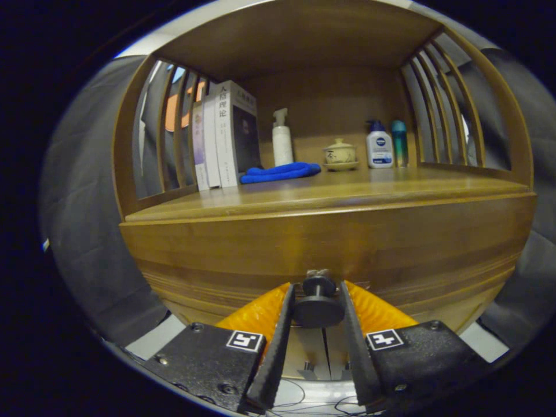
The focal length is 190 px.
Tell me whether the white pump bottle at pixel (282, 142) is closer to the camera than the dark round knob at pixel (318, 304).
Answer:
No.
If I'm looking through this camera, how far away is the white-and-blue bottle at pixel (380, 146)?
Answer:
14.4 in.
For this image, determine the depth of the countertop stand upright books at pixel (225, 136).
Answer:
13.2 in.
How far off is the point at (313, 154) from whoever took this picture?
Answer:
17.8 in.
Out of the folded blue cloth at pixel (280, 172) and the point at (323, 116), which one is the farther away?
Answer:
The point at (323, 116).
Looking at this photo, what's the depth of the saucer at pixel (341, 166)?
Answer:
14.6 in.
Not the pixel distance, the real one: how far is the point at (267, 96) from the dark round knob at pixel (318, 304)?
Answer:
21.4 in.
